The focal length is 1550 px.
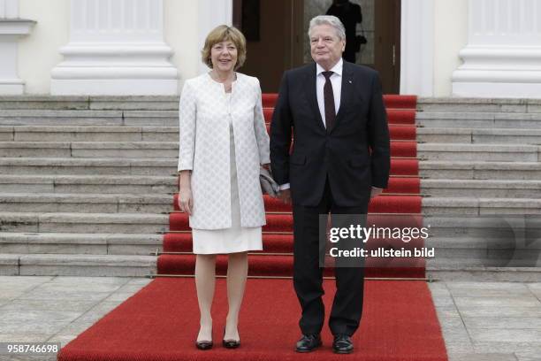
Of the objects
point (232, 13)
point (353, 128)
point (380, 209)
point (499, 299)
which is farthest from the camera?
point (232, 13)

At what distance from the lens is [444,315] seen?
10182 millimetres

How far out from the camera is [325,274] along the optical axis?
1241 cm

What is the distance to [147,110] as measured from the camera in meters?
16.0

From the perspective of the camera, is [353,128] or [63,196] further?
[63,196]

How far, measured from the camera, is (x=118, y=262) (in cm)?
1256

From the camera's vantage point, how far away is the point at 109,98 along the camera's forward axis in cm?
1611

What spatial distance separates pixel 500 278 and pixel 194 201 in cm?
426

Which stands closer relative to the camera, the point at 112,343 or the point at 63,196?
the point at 112,343

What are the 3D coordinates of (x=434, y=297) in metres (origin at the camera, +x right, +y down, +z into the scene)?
(1.18, 0.85, 11.19)

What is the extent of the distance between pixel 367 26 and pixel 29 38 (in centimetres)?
674

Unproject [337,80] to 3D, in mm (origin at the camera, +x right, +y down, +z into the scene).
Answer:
(373, -560, 8646)

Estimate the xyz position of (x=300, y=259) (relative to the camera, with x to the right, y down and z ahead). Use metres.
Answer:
(0.17, 0.44, 8.65)

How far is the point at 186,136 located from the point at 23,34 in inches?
349

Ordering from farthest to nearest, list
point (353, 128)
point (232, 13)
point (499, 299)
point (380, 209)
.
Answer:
point (232, 13) > point (380, 209) > point (499, 299) > point (353, 128)

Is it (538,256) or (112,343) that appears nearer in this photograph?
(112,343)

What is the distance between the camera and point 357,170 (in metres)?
8.56

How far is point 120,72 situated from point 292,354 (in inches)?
341

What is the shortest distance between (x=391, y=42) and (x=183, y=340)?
13.8 metres

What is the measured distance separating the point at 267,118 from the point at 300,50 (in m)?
8.09

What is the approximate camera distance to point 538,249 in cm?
1264

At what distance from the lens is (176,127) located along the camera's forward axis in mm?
15227

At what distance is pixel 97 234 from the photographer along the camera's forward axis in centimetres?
1315
